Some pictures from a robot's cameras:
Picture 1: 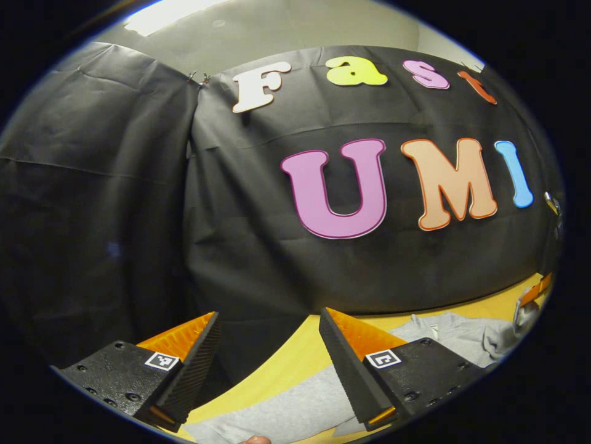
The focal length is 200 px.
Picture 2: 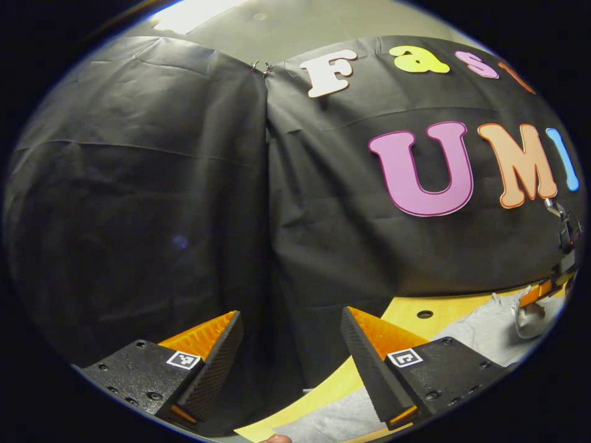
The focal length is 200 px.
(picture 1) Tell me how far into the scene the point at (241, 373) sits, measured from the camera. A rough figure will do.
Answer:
0.64 m
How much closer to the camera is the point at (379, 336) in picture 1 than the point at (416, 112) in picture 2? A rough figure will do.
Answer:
0.37 m
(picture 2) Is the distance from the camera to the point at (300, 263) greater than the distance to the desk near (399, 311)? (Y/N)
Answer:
Y
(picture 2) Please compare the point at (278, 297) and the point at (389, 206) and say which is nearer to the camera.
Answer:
the point at (389, 206)
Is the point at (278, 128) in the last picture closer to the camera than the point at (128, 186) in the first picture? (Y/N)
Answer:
N
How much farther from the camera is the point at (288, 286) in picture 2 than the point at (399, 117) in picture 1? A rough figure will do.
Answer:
0.21 m
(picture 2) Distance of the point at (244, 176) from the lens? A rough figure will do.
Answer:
0.57 m
